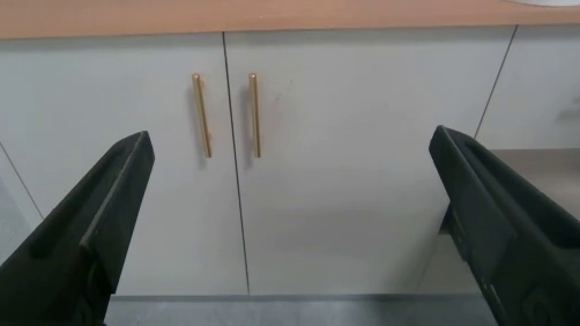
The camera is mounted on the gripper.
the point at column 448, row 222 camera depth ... 765 mm
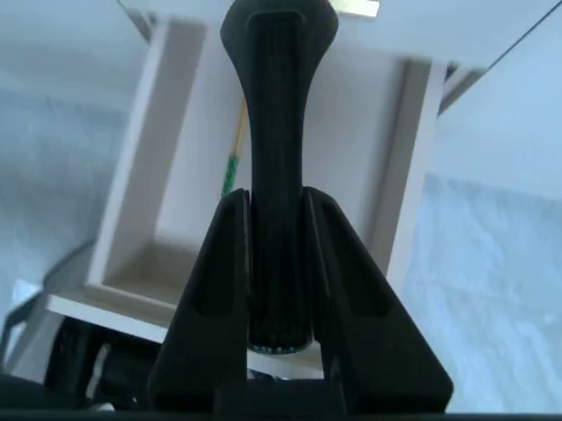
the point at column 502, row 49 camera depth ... 332 mm
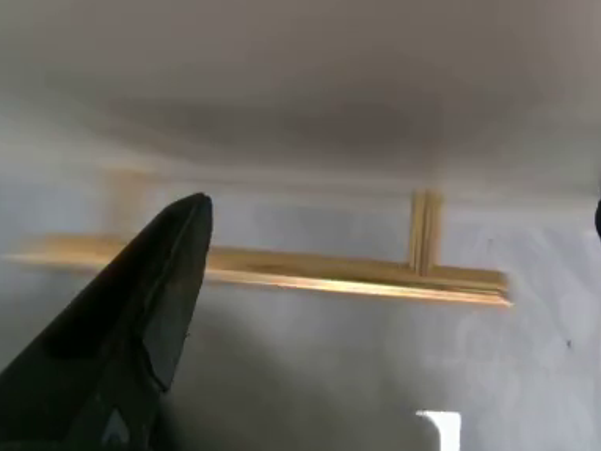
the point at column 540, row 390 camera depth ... 550 mm
